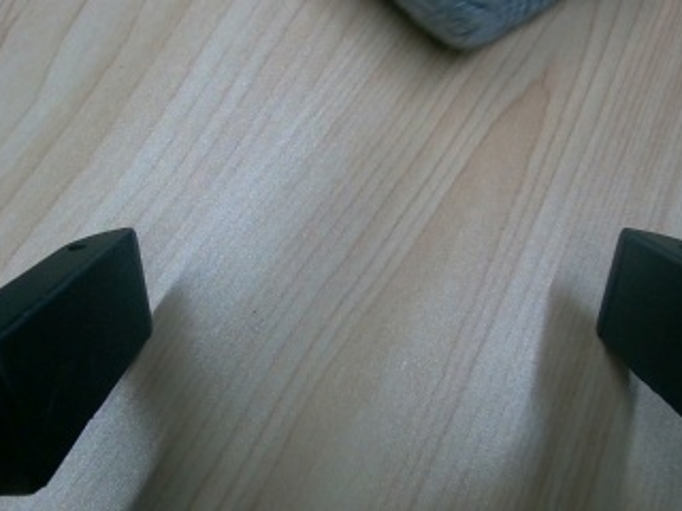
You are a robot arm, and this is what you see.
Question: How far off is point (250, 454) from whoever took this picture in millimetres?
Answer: 87mm

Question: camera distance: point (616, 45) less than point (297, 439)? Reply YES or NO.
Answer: NO

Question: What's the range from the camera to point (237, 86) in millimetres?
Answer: 120mm

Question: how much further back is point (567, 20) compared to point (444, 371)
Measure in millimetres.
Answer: 38mm

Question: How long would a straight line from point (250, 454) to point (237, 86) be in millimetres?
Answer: 88mm

